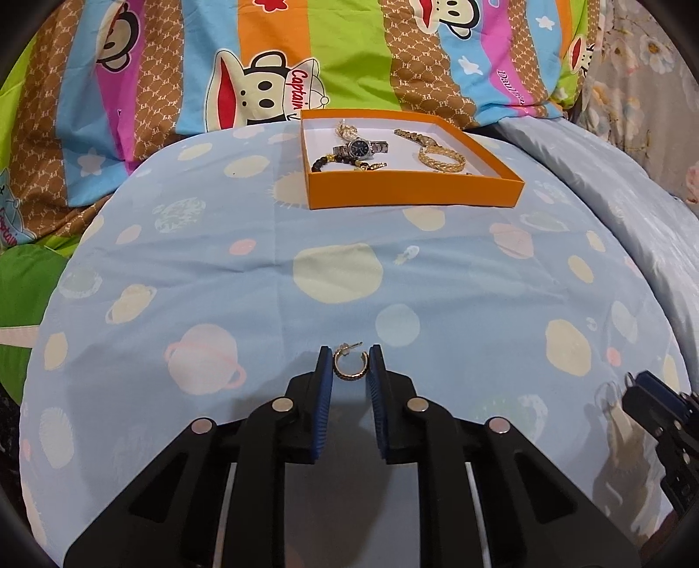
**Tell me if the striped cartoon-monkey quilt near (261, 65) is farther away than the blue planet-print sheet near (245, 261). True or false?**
true

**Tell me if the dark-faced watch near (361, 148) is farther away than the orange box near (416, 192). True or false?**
true

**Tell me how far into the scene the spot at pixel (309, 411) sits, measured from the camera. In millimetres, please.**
78 millimetres

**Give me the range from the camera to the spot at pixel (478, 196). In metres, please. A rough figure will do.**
0.21 metres

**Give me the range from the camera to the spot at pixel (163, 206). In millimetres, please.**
206 millimetres

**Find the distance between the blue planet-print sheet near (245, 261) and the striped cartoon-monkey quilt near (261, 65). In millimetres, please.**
396 millimetres

